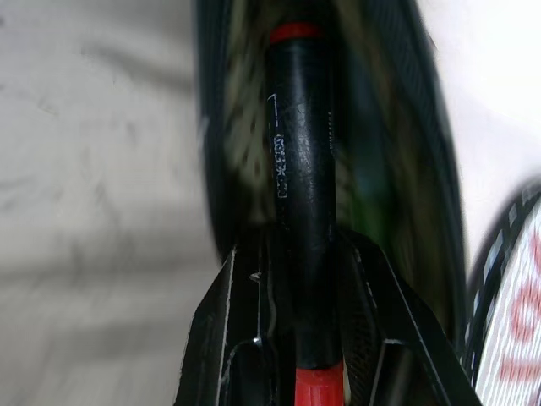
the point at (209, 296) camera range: 6.8 centimeters
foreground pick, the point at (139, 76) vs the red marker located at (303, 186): the red marker located at (303, 186)
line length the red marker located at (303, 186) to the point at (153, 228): 6.1 centimeters
